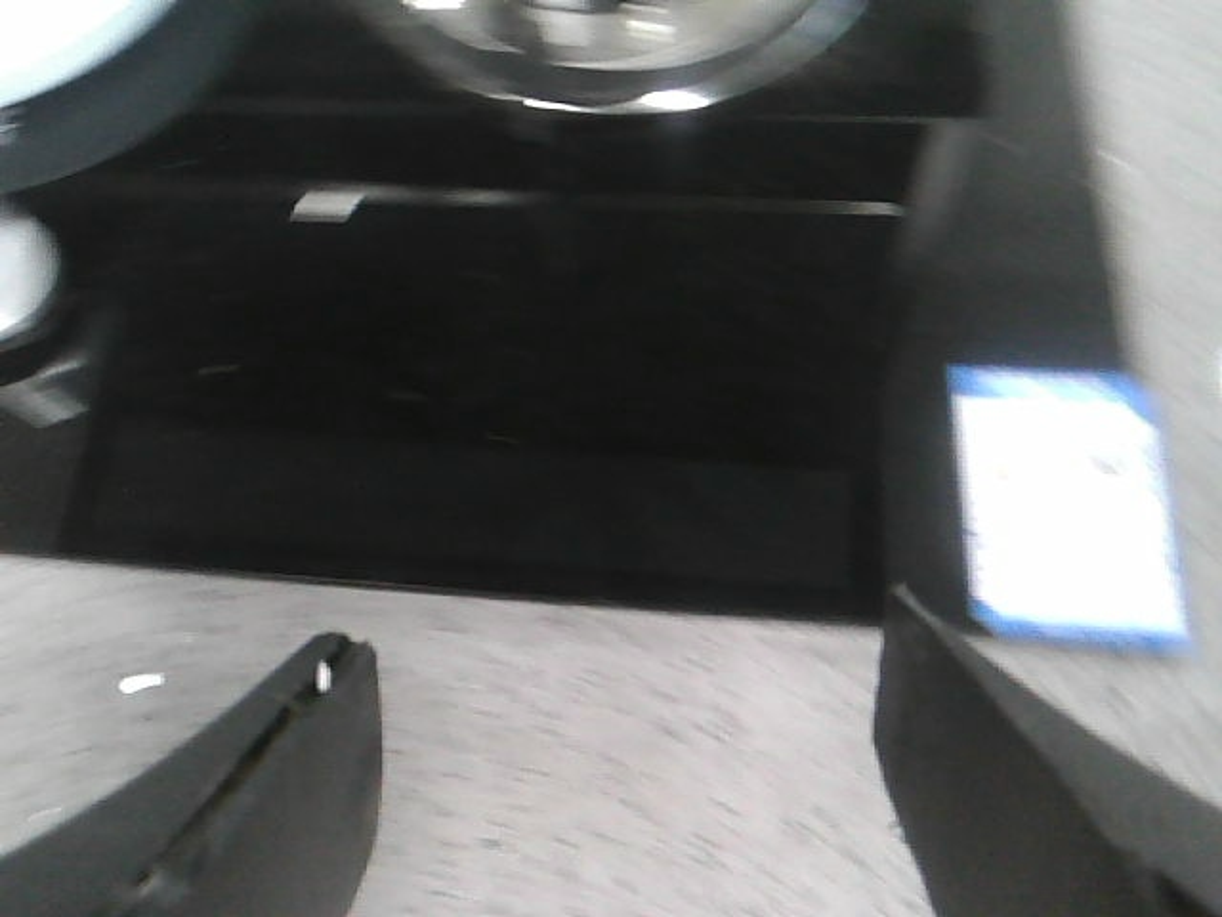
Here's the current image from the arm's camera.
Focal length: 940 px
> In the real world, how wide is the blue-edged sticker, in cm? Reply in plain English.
Just about 5.5cm.
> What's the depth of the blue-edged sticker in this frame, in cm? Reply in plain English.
Close to 23.6cm.
